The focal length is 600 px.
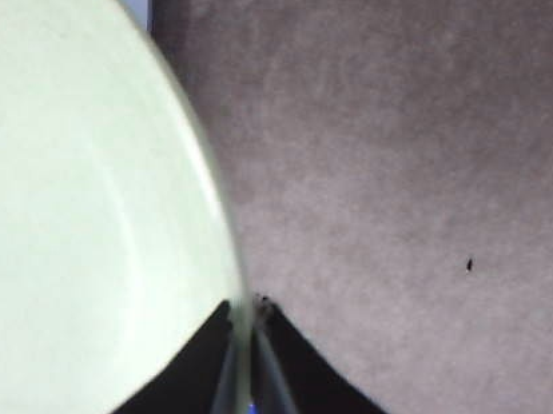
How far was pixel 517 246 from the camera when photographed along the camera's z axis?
0.28m

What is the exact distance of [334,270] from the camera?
0.32 metres

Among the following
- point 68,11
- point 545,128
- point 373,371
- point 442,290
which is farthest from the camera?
point 373,371

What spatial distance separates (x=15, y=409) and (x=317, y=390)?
0.425 ft

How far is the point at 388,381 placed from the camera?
12.67 inches

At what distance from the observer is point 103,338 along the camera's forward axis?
16.4cm

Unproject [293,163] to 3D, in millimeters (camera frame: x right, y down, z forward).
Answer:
(9, -23, 324)

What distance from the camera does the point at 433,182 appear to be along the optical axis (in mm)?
296

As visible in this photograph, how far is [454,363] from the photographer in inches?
12.04

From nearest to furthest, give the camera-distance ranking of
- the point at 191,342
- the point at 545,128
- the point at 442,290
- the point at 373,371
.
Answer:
the point at 191,342
the point at 545,128
the point at 442,290
the point at 373,371

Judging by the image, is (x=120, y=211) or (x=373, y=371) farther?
(x=373, y=371)

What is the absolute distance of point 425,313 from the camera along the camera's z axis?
0.31m

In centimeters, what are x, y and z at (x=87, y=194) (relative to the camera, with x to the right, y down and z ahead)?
(-4.9, -0.3, 15.3)

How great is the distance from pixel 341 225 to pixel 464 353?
87 mm

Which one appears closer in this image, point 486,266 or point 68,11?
point 68,11

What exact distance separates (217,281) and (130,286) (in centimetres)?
3.0

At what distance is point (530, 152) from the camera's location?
27.7cm

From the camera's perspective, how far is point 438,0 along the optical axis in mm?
282

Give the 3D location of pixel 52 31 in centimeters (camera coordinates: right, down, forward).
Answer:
(-5.2, -4.1, 13.7)

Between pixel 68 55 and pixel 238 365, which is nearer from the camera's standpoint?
pixel 238 365

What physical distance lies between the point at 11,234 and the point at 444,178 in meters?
0.20

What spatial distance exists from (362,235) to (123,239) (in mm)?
183

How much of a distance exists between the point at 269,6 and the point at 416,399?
0.720 feet
